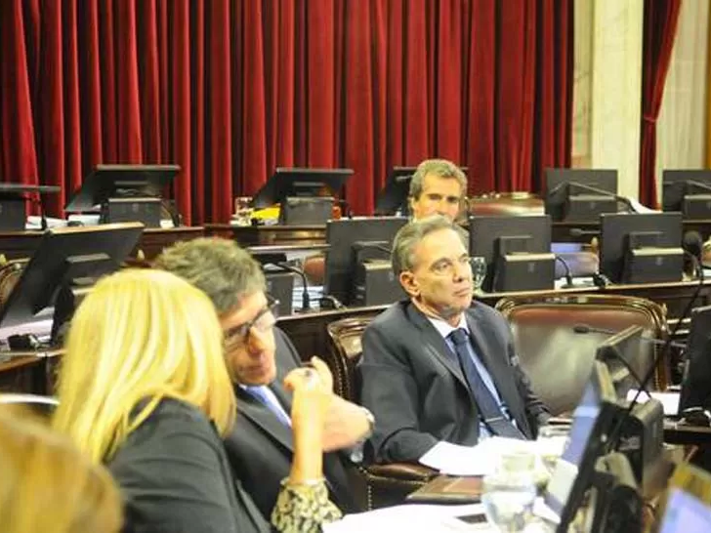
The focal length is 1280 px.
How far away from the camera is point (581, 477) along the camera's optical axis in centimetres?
179

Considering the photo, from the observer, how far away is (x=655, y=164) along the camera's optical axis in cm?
1118

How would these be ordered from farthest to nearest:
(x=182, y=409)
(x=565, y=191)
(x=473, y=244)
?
1. (x=565, y=191)
2. (x=473, y=244)
3. (x=182, y=409)

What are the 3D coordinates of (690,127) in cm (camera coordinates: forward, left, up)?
(1133, -298, 124)

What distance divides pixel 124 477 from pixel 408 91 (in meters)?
9.13

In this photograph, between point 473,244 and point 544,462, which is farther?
point 473,244

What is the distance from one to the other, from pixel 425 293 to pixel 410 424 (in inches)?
17.1

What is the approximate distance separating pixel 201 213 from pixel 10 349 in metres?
5.68

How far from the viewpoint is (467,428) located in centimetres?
351

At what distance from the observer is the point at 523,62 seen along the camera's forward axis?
11205 mm

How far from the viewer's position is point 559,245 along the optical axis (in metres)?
7.49

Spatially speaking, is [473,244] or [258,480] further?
[473,244]

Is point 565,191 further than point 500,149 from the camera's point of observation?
No

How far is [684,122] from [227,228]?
478cm

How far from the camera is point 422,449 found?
3255 millimetres

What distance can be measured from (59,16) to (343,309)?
4.48 meters

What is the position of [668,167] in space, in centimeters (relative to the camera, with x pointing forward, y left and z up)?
(1121, -276, 87)

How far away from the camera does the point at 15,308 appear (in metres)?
4.00

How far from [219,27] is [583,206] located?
10.3ft

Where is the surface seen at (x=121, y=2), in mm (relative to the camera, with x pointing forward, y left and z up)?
(8927, 1626, 1837)

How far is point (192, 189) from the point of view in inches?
377

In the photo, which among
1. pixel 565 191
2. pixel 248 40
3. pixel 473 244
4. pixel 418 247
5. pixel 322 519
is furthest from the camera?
pixel 248 40

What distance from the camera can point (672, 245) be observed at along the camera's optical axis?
606cm
